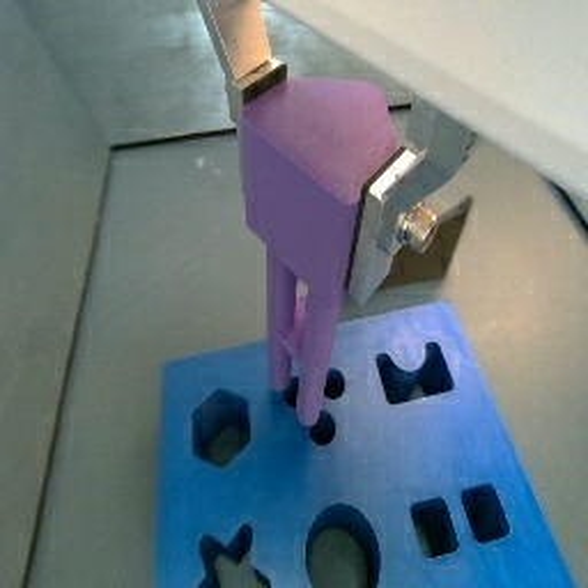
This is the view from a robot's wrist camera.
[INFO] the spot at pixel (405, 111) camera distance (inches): 20
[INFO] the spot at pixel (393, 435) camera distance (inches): 9
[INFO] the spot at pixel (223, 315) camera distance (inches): 14
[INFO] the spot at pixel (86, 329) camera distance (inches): 14
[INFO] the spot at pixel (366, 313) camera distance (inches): 13
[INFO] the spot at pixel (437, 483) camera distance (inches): 9
